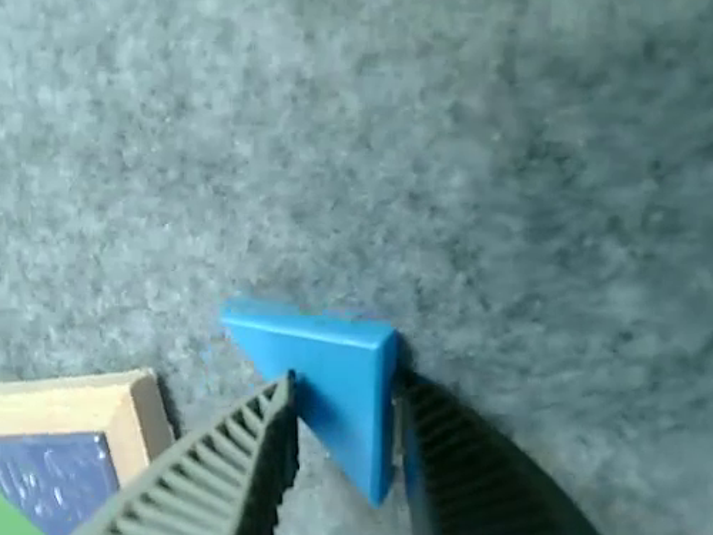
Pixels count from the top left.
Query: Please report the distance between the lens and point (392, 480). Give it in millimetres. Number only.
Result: 143
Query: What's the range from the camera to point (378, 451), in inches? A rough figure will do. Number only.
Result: 5
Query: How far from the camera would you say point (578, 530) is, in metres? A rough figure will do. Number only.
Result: 0.08
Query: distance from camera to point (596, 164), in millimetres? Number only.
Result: 109
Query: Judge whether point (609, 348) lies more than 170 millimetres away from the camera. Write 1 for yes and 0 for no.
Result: 0
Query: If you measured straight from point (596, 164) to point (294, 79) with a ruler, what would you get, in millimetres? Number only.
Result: 56
